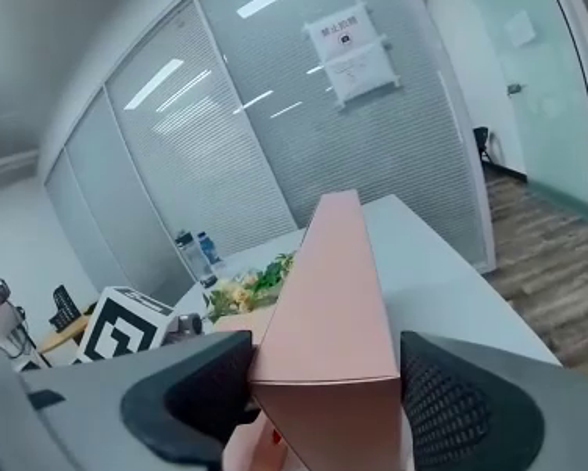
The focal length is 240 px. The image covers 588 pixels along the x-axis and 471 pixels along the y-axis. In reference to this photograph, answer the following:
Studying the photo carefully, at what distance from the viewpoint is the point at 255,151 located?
1.387 meters

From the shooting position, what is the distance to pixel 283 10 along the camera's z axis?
0.988 m

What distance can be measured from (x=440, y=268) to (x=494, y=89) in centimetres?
257.6

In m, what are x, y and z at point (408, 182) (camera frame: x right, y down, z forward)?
(0.647, -0.298, 1.211)

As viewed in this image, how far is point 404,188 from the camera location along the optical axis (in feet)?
4.046

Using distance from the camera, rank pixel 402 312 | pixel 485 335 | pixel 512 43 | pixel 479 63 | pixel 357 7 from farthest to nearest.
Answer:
pixel 479 63
pixel 512 43
pixel 357 7
pixel 402 312
pixel 485 335

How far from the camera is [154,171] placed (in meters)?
1.707

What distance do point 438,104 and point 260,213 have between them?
1.254 metres

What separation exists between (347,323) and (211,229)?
1768 millimetres

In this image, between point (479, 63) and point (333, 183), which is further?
point (479, 63)

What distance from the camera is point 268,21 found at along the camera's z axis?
1037 millimetres

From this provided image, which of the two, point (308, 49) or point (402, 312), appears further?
point (308, 49)

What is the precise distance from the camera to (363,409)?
0.082 m

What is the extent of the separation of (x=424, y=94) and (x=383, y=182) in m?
0.532

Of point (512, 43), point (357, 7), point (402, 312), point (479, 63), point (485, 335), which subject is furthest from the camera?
point (479, 63)

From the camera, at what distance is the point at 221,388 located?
0.245ft

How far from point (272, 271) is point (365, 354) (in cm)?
57.4

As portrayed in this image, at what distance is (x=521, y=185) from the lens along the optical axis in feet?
5.922

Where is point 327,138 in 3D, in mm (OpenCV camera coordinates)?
(182, -543, 1242)

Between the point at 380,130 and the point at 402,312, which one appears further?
the point at 380,130

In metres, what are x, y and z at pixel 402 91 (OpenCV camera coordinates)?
(0.556, -0.752, 1.018)

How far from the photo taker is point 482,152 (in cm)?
233.3

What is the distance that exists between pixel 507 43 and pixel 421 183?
159.8 cm
